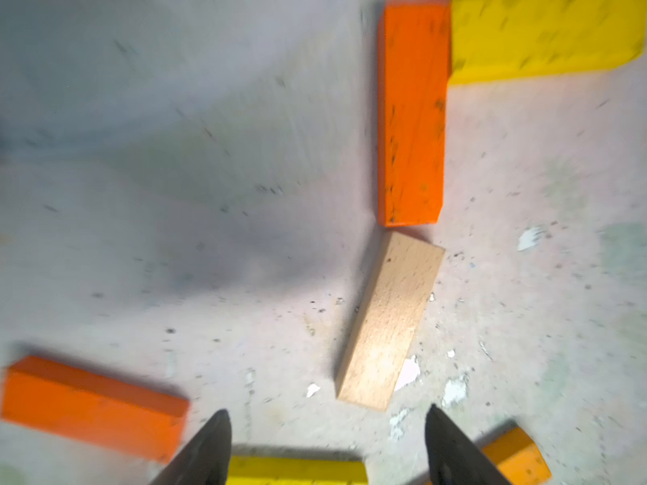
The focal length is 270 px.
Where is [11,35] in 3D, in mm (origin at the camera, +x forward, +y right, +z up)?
(123, -132, 82)

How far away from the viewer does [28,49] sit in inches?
4.88

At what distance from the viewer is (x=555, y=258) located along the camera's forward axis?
147mm

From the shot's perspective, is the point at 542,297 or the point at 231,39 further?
the point at 542,297

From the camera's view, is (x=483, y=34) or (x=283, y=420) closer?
(x=483, y=34)

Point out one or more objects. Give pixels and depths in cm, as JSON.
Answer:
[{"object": "tan block", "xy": [391, 321], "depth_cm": 13.3}, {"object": "yellow block", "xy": [544, 37], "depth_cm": 11.9}, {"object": "orange block", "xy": [410, 113], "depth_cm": 12.1}]

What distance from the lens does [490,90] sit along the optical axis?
0.439 ft

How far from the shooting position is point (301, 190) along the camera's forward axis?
13.6 cm

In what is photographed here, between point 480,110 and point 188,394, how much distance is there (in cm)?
20.6

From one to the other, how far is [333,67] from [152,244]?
118 millimetres

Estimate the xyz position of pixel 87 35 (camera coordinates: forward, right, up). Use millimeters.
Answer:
(124, -101, 83)

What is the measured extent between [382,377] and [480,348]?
62 mm

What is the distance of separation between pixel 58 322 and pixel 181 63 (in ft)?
0.444

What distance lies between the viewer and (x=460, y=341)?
0.495 ft

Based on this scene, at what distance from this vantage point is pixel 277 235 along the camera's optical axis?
0.139m

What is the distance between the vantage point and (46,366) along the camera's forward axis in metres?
0.140

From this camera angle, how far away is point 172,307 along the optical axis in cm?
14.1
